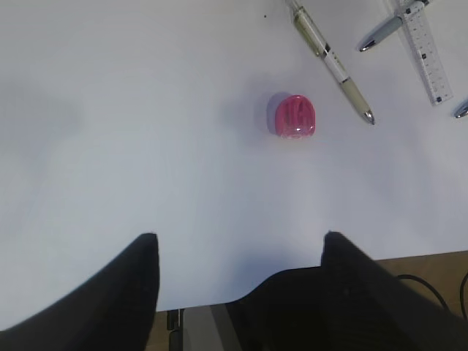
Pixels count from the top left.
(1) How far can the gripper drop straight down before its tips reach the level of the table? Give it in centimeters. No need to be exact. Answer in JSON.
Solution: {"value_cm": 22}
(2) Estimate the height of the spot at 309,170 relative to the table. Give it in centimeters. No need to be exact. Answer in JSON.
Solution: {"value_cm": 0}
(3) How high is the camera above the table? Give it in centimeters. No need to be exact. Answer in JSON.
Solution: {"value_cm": 34}
